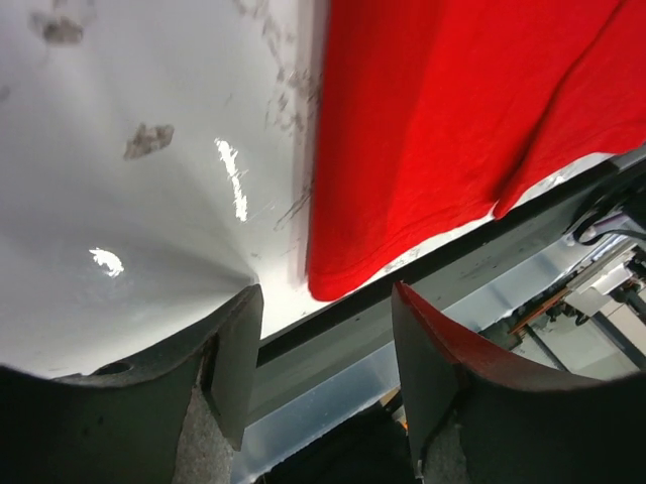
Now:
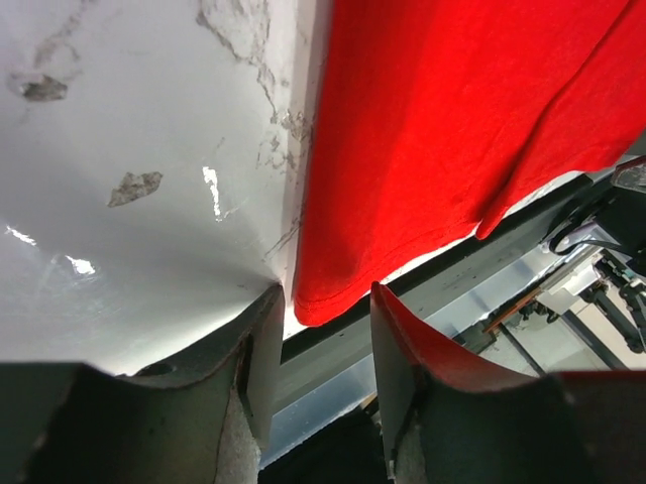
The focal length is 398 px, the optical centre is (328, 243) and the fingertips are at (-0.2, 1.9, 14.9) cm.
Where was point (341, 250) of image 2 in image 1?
[353, 221]
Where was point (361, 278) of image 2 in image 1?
[375, 253]
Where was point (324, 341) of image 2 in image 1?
[339, 324]
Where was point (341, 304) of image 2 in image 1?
[353, 279]
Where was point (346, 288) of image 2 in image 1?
[360, 262]
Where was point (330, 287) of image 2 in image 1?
[344, 260]
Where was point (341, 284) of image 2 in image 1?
[355, 258]
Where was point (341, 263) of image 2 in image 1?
[354, 235]
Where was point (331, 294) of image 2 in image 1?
[345, 267]
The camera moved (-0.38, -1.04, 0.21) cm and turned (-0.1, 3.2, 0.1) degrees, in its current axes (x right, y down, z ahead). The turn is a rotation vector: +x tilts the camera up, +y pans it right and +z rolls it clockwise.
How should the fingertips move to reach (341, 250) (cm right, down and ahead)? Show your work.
Match in image 1: (353, 221)
Lens distortion: small
Corrected for the turn = (353, 221) rotated by (0.1, -3.2, -0.1) degrees = (331, 220)
Disparity in y = 220 - 250 = -30 px
Pixels from centre = 220 - 243 = -23 px
Depth = (focal length · move down - pixels from centre · move ahead) / disparity = (398 · (-1.04) - (-23) · 0.21) / (-30) = (-413.92 - (-4.83)) / (-30) = -409.09 / (-30) = 13.6 cm
Right of the camera = (x - centre x) · depth / focal length = (341 - 328) · 13.6 / 398 = 0.4 cm
Down from the camera = (y - centre y) · depth / focal length = (250 - 243) · 13.6 / 398 = 0.2 cm
Offset = (right, down, depth) - fingertips = (0.4, 0.2, 13.6) - (-0.2, 1.9, 14.9) = (0.6, -1.7, -1.3) cm
Would the fingertips close on that exact spot? no
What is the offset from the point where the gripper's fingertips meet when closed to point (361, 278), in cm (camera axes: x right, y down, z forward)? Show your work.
Match in image 1: (375, 253)
Lens distortion: small
Corrected for the turn = (375, 253) rotated by (0.1, -3.2, -0.1) degrees = (353, 252)
Disparity in y = 252 - 278 = -26 px
Pixels from centre = 252 - 243 = 9 px
Depth = (focal length · move down - pixels from centre · move ahead) / disparity = (398 · (-1.04) - 9 · 0.21) / (-26) = (-413.92 - 1.89) / (-26) = -415.81 / (-26) = 16.0 cm
Right of the camera = (x - centre x) · depth / focal length = (361 - 328) · 16.0 / 398 = 1.3 cm
Down from the camera = (y - centre y) · depth / focal length = (278 - 243) · 16.0 / 398 = 1.4 cm
Offset = (right, down, depth) - fingertips = (1.3, 1.4, 16.0) - (-0.2, 1.9, 14.9) = (1.5, -0.5, 1.1) cm
Would the fingertips close on that exact spot? maybe
